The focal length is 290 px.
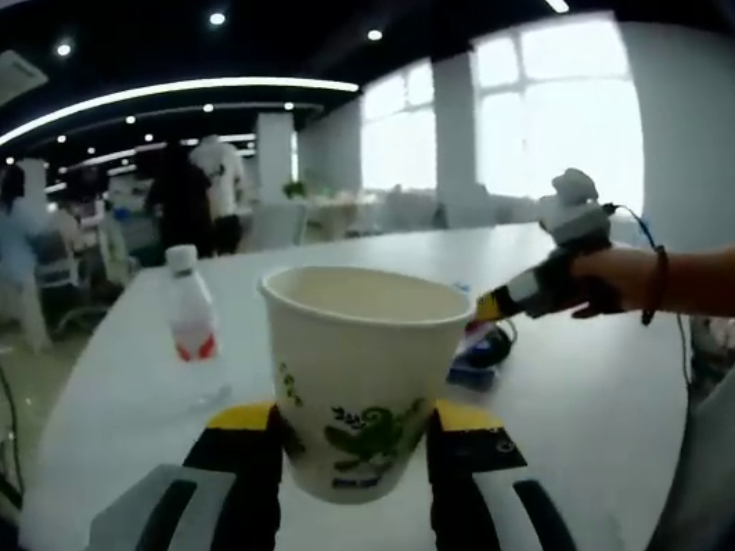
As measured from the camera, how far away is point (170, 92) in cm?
312.9

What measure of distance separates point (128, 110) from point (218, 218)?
11.543 ft

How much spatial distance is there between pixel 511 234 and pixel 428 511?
4.783 ft

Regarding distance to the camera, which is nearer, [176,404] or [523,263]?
[176,404]

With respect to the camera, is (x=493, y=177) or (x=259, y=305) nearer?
(x=259, y=305)

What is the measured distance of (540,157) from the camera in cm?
212.6

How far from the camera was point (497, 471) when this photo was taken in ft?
0.205

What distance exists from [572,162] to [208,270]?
8.535 ft

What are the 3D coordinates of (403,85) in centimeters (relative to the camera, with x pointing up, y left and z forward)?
(263.1, -53.5, 343.4)

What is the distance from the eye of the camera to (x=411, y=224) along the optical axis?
273.5cm

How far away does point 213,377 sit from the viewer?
0.271 meters

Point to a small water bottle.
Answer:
[191,323]

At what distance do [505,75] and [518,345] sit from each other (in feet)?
9.648

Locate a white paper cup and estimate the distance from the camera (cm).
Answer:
(364, 371), 7.1 cm

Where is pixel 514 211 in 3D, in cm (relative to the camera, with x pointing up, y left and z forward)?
(60.6, -139.3, 248.6)

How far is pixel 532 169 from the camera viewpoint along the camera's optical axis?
2.241 meters

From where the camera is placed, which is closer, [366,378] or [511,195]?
[366,378]

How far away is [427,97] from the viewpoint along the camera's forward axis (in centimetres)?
316.9

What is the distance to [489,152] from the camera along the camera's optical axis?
2.621 meters
